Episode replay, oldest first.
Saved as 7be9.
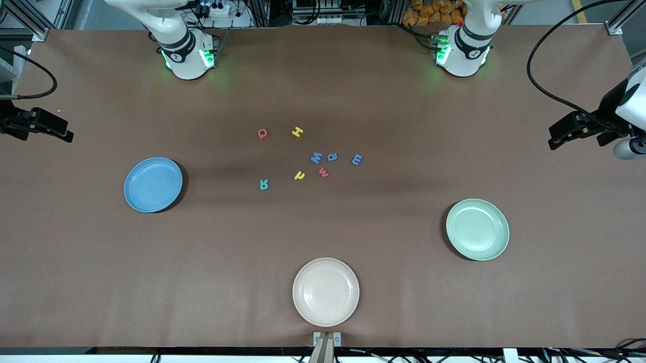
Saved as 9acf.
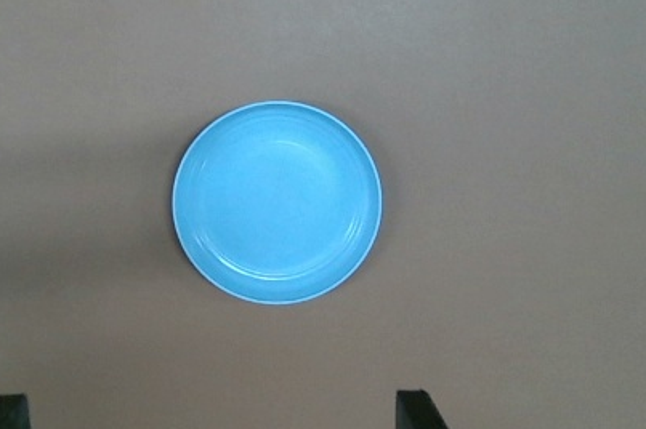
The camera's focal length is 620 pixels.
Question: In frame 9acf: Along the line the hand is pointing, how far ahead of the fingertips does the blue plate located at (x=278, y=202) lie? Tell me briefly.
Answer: Roughly 44.0 cm ahead of the tips.

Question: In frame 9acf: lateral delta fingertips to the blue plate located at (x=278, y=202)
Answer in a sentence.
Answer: That's 3.7 cm right.

